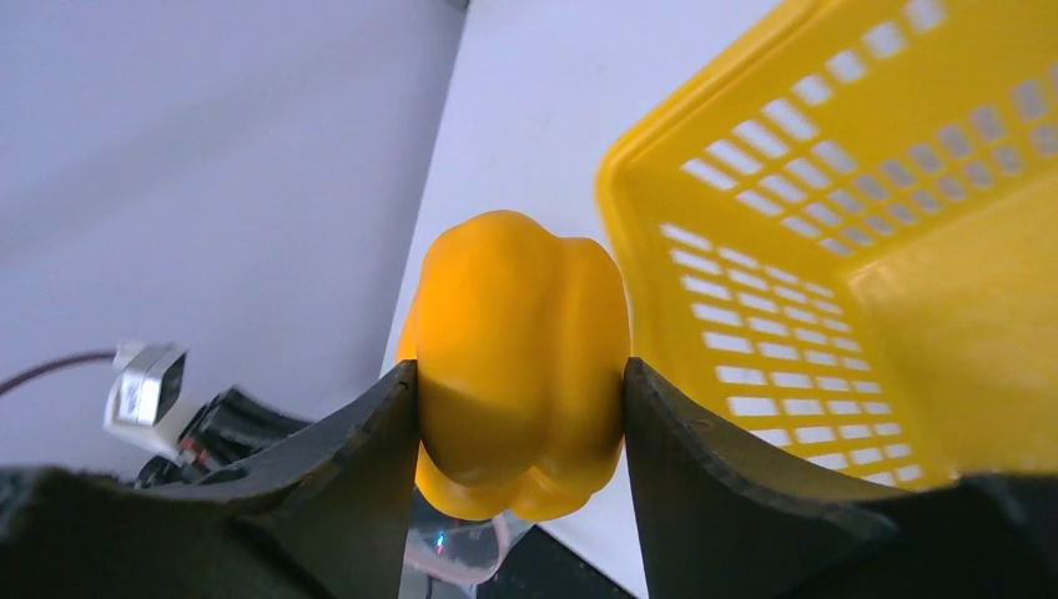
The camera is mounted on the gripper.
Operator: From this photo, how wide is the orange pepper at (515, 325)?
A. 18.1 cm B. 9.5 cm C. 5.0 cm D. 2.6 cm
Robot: C. 5.0 cm
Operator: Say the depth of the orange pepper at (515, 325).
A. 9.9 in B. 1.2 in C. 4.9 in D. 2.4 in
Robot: C. 4.9 in
